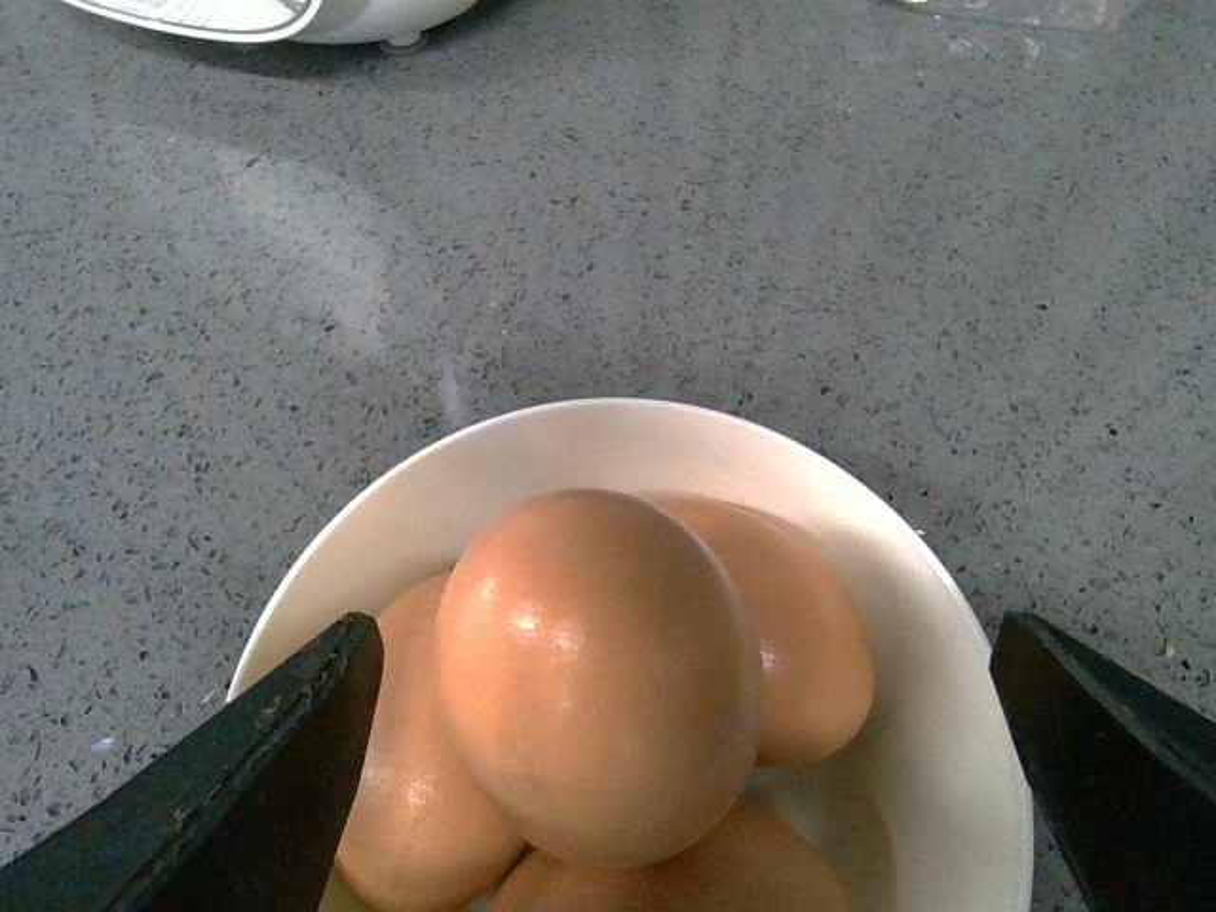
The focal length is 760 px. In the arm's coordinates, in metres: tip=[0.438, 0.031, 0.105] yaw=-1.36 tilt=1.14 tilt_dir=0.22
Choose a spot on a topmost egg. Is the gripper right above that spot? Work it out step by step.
Topmost egg: at (599, 665)
Spot straight below the gripper: (669, 635)
Offset right in the image ≈ -0.008 m
Offset up in the image ≈ -0.010 m
Image right, in the arm's axes = (cos(yaw), sin(yaw)) = (cos(-1.36), sin(-1.36)) = (0.209, -0.978)
Image up, in the arm's axes = (-sin(yaw), cos(yaw)) = (0.978, 0.209)
Move = offset right × image right + offset up × image up = -0.008 × (0.209, -0.978) + (-0.010) × (0.978, 0.209) = (-0.011, 0.006) m
Target = tip + move = (0.438, 0.031) + (-0.011, 0.006) = (0.427, 0.037) m
Length of the move = √((-0.011)² + 0.006²) = 0.013 m
Lined up (within 0.02 m)? 0.013 < 0.02, so yes
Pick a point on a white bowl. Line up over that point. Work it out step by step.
White bowl: at (935, 648)
Spot straight below the gripper: (669, 635)
Offset right in the image ≈ 0.043 m
Offset up in the image ≈ 0.005 m
Image right, in the arm's axes = (cos(yaw), sin(yaw)) = (cos(-1.36), sin(-1.36)) = (0.209, -0.978)
Image up, in the arm's axes = (-sin(yaw), cos(yaw)) = (0.978, 0.209)
Move = offset right × image right + offset up × image up = 0.043 × (0.209, -0.978) + 0.005 × (0.978, 0.209) = (0.014, -0.041) m
Target = tip + move = (0.438, 0.031) + (0.014, -0.041) = (0.452, -0.010) m
Length of the move = √(0.014² + (-0.041)²) = 0.043 m
Lined up to begin with (within 0.02 m)? 0.043 ≥ 0.02, so no
